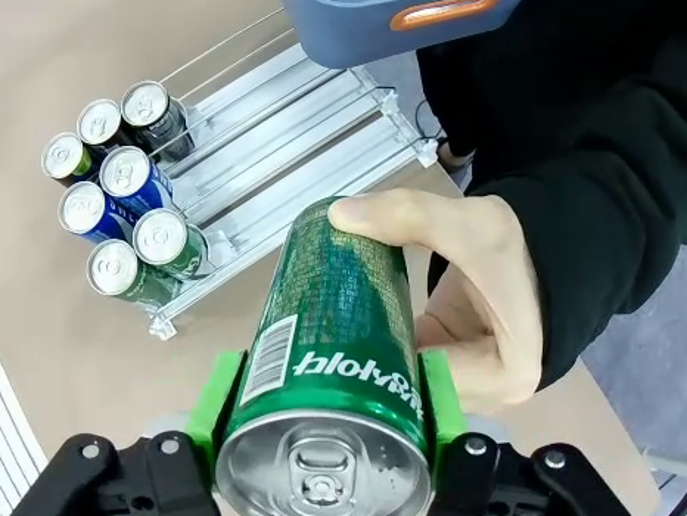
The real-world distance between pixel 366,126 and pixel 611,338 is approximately 1226 mm.
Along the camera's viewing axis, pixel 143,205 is 496 mm out.
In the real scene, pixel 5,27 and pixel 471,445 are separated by 903 mm, point to point.
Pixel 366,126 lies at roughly 615 mm from the camera.
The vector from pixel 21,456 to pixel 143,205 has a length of 501 mm.
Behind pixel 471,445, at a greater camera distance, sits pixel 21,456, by 569 mm.
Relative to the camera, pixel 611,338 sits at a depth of 1463 mm.
